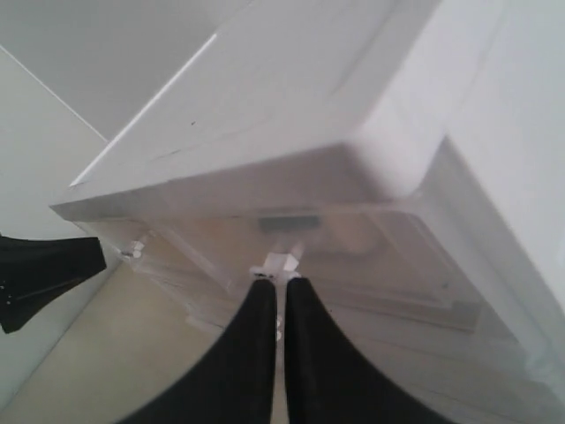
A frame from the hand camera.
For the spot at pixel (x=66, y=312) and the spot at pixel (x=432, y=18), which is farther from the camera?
the spot at pixel (x=66, y=312)

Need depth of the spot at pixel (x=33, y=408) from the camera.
705 mm

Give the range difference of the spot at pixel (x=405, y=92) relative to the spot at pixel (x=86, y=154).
-818 mm

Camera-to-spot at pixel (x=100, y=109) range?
810 mm

